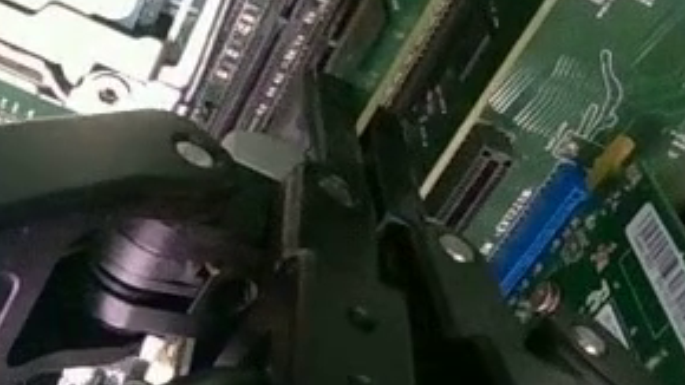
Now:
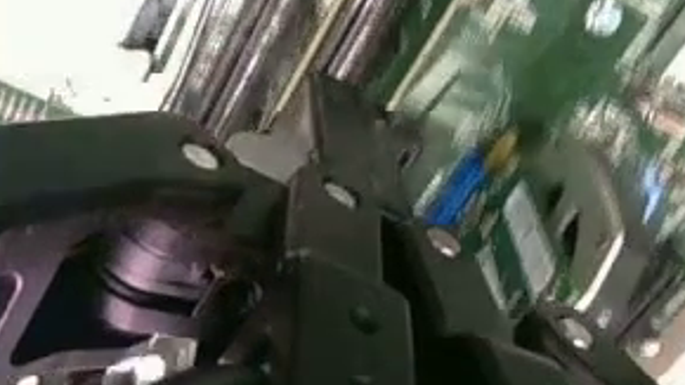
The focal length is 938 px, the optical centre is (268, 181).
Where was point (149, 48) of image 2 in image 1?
[162, 30]
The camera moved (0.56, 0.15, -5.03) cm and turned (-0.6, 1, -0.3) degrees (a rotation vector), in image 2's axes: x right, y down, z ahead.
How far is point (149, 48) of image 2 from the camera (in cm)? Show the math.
Same point in image 1: (162, 30)
Lens distortion: small
Without the rotation = (162, 30) rotated by (0.6, -1, 0.3) degrees = (146, 19)
Parallax in y = 19 - 48 = -29 px
Pixels from centre = 19 - 181 = -162 px
Depth = (focal length · move down - pixels from centre · move ahead) / parallax = (938 · 0.15 - (-162) · (-5.03)) / (-29) = (140.7 - 814.86) / (-29) = -674.16 / (-29) = 23.2 cm
